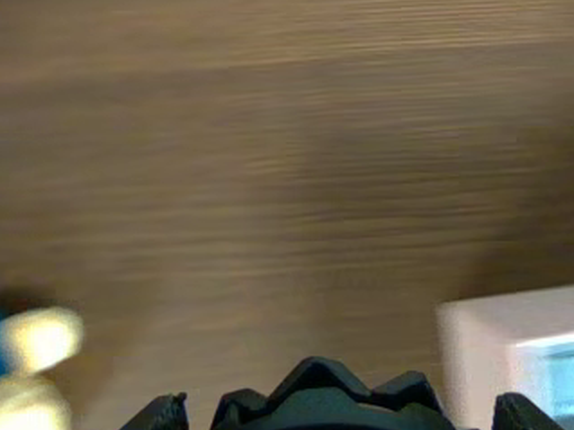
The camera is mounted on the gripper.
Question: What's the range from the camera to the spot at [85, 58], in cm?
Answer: The camera is 29.8 cm from the spot at [85, 58].

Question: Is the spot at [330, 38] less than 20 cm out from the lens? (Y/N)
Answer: N

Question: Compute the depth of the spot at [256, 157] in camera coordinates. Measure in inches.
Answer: Its depth is about 11.5 in.

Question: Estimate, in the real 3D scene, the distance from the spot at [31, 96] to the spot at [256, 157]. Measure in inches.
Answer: My estimate is 4.5 in.

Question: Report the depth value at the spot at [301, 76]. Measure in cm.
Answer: It's 29.3 cm away.

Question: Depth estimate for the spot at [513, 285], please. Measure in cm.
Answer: Roughly 28.4 cm.

